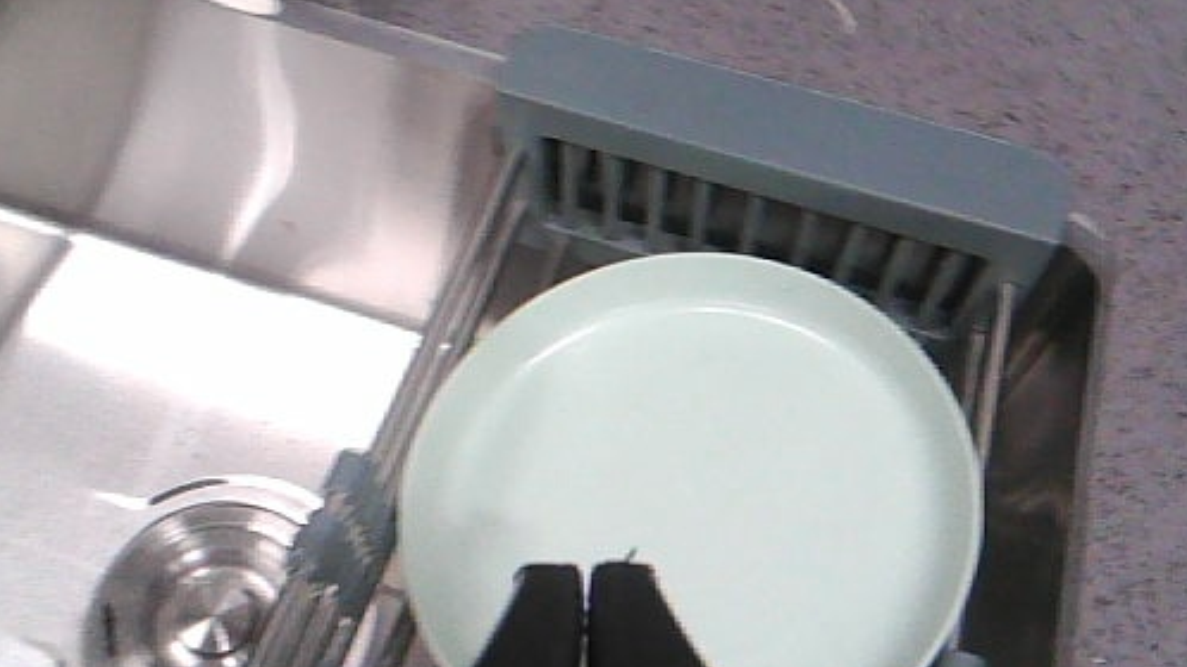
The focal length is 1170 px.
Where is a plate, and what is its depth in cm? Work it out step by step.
Pixel: (711, 418)
Edge pixels: (423, 422), (975, 560)
Apparent size = √((975 − 423)² + (560 − 422)²) = 569 px
True size ≈ 17.4 cm
Depth = focal length × true size ÷ apparent size = 1170 × 17.4 ÷ 569 = 35.8 cm
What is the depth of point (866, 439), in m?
0.380
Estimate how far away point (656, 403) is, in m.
0.399
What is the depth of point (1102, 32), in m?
0.431
